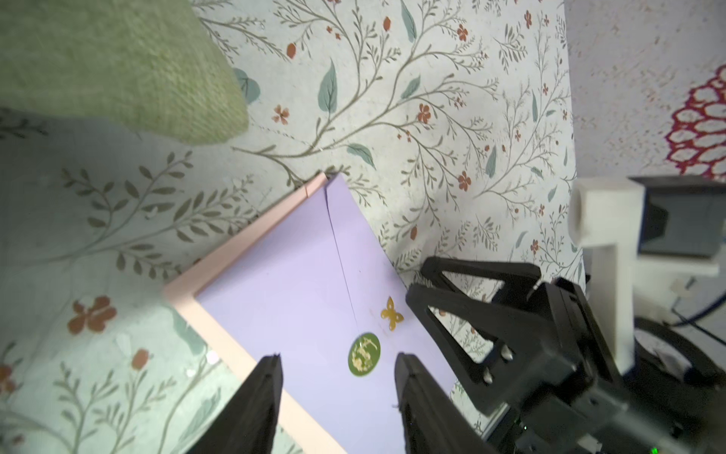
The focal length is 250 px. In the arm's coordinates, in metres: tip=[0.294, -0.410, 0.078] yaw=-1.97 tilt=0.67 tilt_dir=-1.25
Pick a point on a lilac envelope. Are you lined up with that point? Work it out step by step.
Lilac envelope: at (303, 294)
Where the gripper would land if lowered straight down: (291, 311)
Offset right in the image ≈ 0.008 m
Offset up in the image ≈ 0.009 m
Image right, in the arm's axes = (cos(yaw), sin(yaw)) = (cos(-1.97), sin(-1.97)) = (-0.389, -0.921)
Image up, in the arm's axes = (-sin(yaw), cos(yaw)) = (0.921, -0.389)
Move = offset right * image right + offset up * image up = 0.008 * (-0.389, -0.921) + 0.009 * (0.921, -0.389) = (0.005, -0.011) m
Target = tip + move = (0.294, -0.410) + (0.005, -0.011) = (0.299, -0.421) m
Length of the move = sqrt(0.005^2 + (-0.011)^2) = 0.012 m
Lined up (within 0.02 m)? 0.012 < 0.02, so yes
